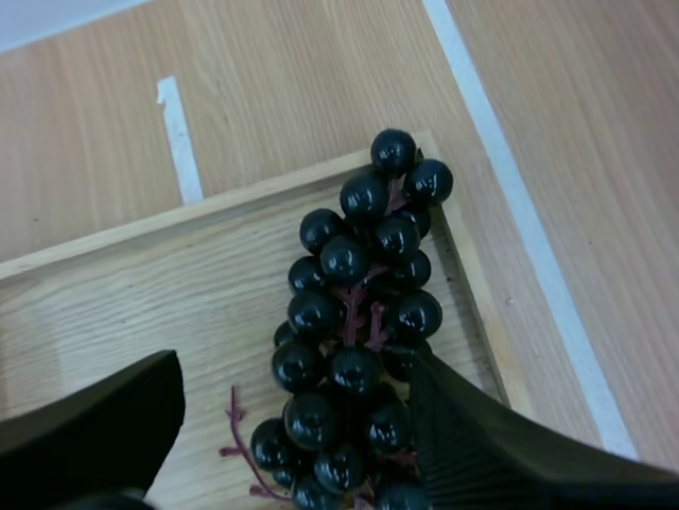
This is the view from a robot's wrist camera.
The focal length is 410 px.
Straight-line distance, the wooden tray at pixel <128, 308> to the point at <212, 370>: 0.056 metres.
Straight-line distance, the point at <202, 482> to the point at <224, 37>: 0.243 metres.
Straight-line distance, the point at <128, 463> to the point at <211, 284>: 0.126 metres.
